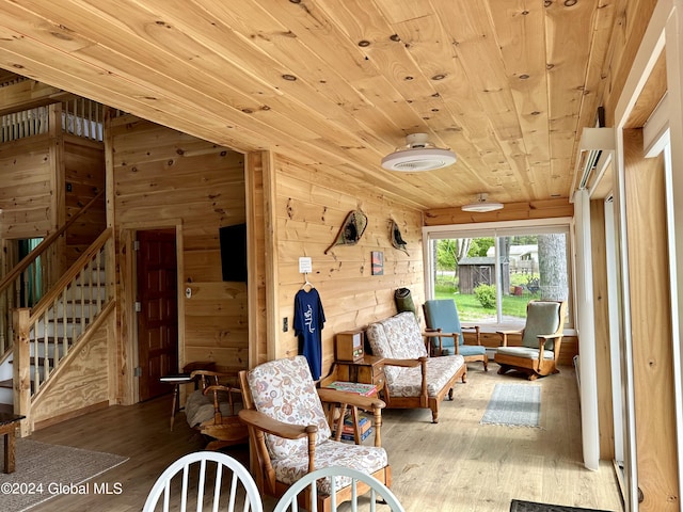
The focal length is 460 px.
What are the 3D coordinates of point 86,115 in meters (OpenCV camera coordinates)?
(-3.98, -2.20, 7.24)

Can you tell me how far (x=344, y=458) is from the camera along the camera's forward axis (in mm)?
2691

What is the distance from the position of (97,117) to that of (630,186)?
7872 mm

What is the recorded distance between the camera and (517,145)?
3.38 m

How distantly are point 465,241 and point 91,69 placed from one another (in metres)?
6.33

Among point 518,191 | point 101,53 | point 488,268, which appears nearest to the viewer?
point 101,53

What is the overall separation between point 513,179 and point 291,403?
3.35m

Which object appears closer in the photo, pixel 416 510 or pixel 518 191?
pixel 416 510

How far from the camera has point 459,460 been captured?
3443 mm

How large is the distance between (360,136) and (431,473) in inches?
93.1

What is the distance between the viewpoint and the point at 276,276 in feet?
11.0

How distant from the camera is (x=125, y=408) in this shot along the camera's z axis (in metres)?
4.98

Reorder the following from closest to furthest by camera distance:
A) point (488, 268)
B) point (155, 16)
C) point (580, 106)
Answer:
point (155, 16) < point (580, 106) < point (488, 268)

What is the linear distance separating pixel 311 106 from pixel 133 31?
3.25 feet

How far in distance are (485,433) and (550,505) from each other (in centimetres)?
122

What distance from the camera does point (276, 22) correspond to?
1.52m

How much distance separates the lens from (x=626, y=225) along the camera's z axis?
1551 millimetres

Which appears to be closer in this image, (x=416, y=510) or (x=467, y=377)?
(x=416, y=510)

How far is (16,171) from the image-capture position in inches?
272

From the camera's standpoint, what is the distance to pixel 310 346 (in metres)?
3.67

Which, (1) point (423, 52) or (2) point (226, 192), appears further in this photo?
(2) point (226, 192)

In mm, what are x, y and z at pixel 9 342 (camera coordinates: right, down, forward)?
(-4882, 1277, 6793)

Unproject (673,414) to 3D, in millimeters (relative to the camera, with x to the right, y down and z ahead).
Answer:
(1068, 509, 1486)
